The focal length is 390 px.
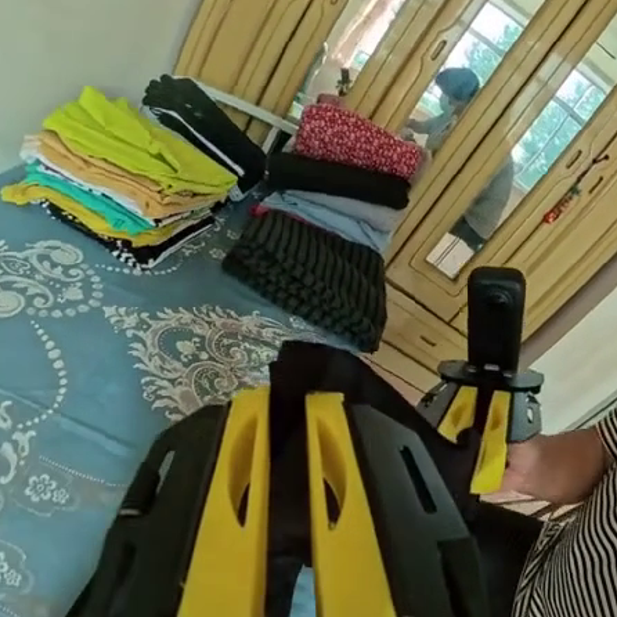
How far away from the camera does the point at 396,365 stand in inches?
91.60

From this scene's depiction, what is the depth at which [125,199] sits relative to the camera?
2.694 feet

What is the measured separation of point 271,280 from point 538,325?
1.682m

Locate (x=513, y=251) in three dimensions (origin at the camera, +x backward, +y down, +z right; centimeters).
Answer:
(-178.8, -31.9, 98.6)

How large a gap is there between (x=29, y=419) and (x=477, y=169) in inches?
71.46

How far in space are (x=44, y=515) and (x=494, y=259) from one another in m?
1.961

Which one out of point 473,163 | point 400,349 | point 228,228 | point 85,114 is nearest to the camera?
point 85,114

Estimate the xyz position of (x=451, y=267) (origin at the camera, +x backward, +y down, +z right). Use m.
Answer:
(-1.922, -0.225, 0.711)

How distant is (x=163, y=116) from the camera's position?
3.821 ft

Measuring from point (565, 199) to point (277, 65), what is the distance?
135.1cm

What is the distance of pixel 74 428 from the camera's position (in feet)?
1.740

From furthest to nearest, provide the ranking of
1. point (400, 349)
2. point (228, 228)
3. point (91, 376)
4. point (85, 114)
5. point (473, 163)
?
point (400, 349) → point (473, 163) → point (228, 228) → point (85, 114) → point (91, 376)

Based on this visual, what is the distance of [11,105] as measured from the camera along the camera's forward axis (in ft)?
2.699

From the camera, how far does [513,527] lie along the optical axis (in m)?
0.625

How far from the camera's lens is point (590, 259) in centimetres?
170.7

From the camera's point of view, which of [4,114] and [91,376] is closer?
[91,376]

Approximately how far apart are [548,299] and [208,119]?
5.878 ft

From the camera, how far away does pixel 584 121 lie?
1.436 meters

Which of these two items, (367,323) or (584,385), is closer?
(367,323)

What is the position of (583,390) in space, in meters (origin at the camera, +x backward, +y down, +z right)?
(-1.964, 0.386, 1.627)

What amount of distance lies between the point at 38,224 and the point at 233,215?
0.623m

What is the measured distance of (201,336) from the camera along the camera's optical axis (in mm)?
819

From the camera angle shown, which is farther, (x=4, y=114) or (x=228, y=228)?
(x=228, y=228)
